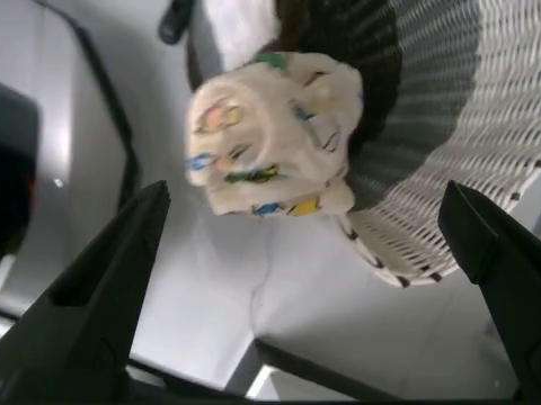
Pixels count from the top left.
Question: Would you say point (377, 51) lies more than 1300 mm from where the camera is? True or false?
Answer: false

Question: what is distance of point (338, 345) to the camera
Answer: roughly 81.0 cm

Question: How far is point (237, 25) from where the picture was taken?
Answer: roughly 26.8 cm

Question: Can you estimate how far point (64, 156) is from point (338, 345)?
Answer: roughly 67.0 cm

